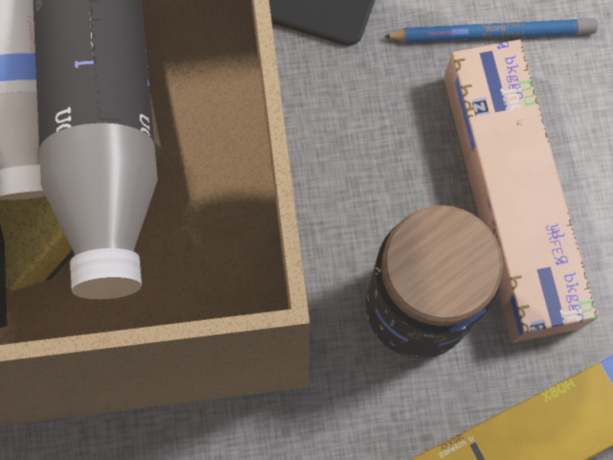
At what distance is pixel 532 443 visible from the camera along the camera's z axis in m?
0.557

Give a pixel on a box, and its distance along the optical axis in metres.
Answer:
(518, 191), 0.596 metres

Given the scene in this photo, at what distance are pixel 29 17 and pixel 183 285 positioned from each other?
19.7cm

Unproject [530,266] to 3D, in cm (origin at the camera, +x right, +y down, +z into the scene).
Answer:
(13.1, 2.2, 58.3)

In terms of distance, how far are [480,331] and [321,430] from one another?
0.379 ft

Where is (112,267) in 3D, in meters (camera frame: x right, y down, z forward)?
(-0.083, 0.016, 0.422)

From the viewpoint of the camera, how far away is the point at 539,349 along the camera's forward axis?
609 millimetres

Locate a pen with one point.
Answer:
[495, 31]

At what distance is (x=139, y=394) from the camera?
53.6 centimetres

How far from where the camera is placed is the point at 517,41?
622mm

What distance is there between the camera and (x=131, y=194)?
435 millimetres

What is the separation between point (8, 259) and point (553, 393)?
32.0cm

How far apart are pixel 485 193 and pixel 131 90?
0.808 feet

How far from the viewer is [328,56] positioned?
66.2cm

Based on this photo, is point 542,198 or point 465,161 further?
point 465,161

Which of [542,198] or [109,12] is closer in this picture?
[109,12]

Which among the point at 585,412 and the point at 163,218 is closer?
the point at 585,412

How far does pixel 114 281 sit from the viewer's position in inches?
16.78

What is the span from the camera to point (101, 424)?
0.598 m
